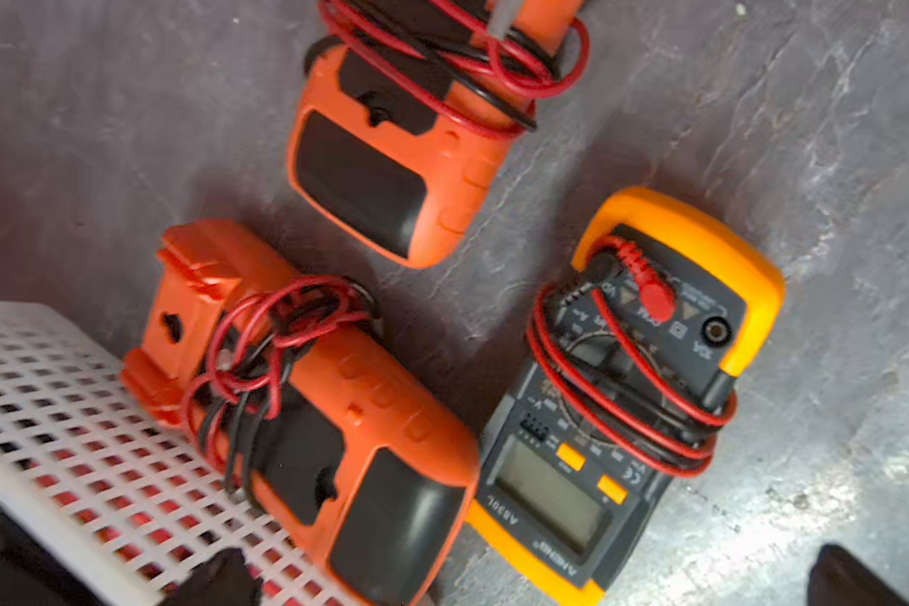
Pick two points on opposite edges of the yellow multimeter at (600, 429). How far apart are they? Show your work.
Actual size ≈ 14.4 cm
Endpoints: (530, 579), (702, 212)
Size in pixels = √((702 - 530)² + (579 - 212)²) = 405 px
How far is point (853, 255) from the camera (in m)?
0.201
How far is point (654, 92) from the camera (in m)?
0.213
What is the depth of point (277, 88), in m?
0.261
